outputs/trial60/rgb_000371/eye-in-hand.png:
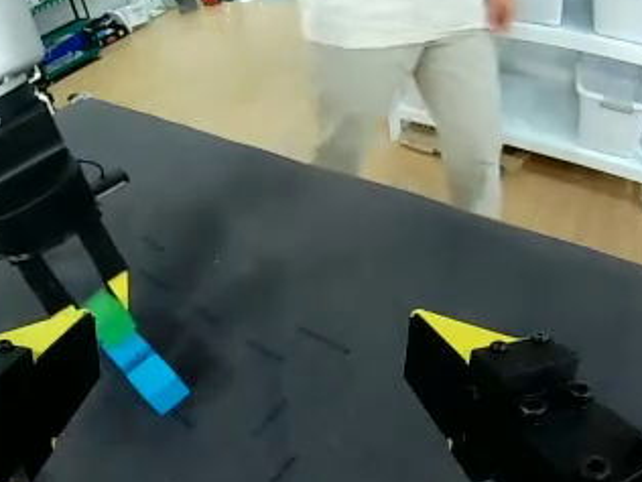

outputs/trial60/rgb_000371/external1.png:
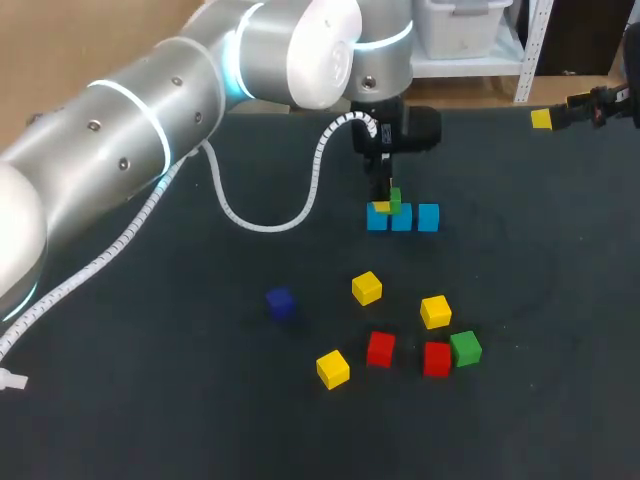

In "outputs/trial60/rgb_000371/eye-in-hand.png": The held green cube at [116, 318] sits 311 mm from the camera.
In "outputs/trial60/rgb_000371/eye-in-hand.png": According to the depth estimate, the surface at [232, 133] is 1941 mm from the camera.
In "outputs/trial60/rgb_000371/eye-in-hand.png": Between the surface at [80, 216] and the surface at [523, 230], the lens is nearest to the surface at [80, 216].
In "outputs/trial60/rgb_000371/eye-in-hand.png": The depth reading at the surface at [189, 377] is 320 mm.
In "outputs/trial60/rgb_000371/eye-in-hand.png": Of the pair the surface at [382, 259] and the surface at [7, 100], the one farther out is the surface at [382, 259].
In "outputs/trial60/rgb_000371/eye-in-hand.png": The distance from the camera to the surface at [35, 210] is 194 mm.
